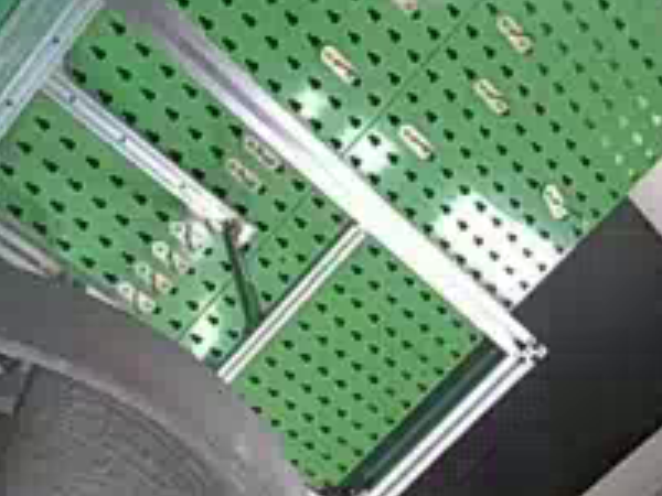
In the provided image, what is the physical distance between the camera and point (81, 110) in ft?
3.788

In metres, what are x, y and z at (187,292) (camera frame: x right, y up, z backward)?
(-0.271, -0.085, -1.327)

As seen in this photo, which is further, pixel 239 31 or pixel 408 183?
pixel 408 183

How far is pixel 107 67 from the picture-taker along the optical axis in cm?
117.2

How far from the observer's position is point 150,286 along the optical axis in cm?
130.8

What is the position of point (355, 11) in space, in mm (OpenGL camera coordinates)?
(39, 395, -1236)

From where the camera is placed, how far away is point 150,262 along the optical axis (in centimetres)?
129.2

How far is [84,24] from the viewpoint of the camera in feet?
3.681

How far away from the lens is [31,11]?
0.716 m

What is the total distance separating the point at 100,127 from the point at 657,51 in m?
1.017

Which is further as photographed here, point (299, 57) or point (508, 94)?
point (508, 94)

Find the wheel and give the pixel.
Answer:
(91,477)

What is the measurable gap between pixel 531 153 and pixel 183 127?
65.3 cm

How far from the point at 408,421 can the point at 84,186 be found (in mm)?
858

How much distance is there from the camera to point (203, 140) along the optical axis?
124.5 centimetres

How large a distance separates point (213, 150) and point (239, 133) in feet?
0.178

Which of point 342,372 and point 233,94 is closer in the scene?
point 233,94

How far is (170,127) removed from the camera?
4.021 ft
